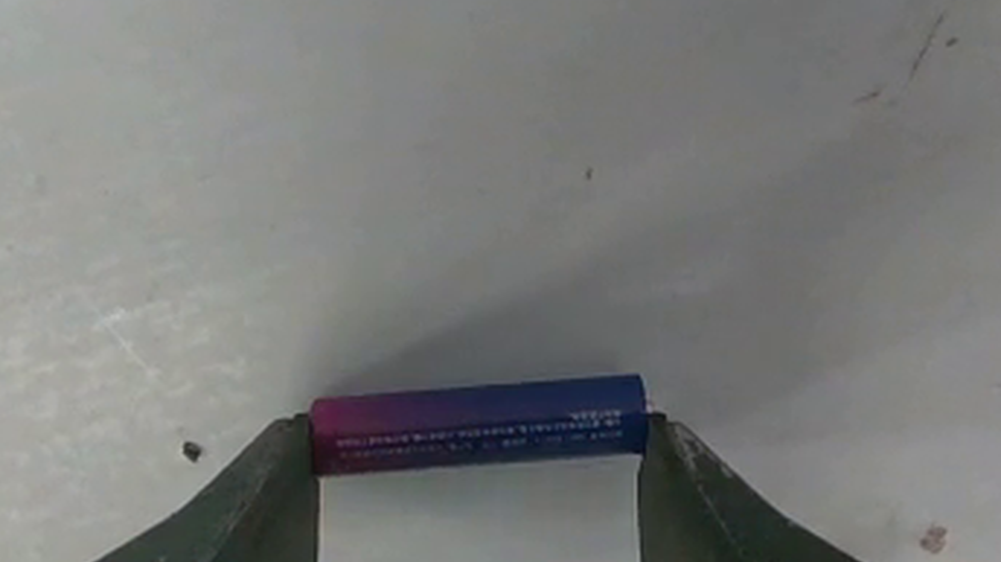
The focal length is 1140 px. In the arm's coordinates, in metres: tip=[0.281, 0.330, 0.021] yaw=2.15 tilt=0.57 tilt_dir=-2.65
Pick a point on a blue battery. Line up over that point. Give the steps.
Blue battery: pixel (478, 423)
Where the gripper would land: (481, 438)
Offset right in the picture ≈ 0.000 m
Offset up in the picture ≈ 0.004 m
Picture right, in the arm's axes = (cos(yaw), sin(yaw)) = (cos(2.15), sin(2.15)) = (-0.547, 0.837)
Picture up, in the arm's axes = (-sin(yaw), cos(yaw)) = (-0.837, -0.547)
Move = offset right * picture right + offset up * picture up = 0.000 * (-0.547, 0.837) + 0.004 * (-0.837, -0.547) = (-0.003, -0.002) m
Target = tip + move = (0.281, 0.330) + (-0.003, -0.002) = (0.278, 0.328) m
Length of the move = sqrt((-0.003)^2 + (-0.002)^2) = 0.004 m
Lined up before moving (within 0.02 m)? 0.004 < 0.02, so yes
